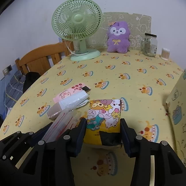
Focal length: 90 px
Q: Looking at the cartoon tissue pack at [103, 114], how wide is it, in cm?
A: 4.3 cm
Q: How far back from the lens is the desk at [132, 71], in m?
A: 0.279 m
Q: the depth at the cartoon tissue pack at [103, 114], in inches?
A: 4.7 in
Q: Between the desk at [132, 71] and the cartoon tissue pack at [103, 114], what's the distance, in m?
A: 0.219 m
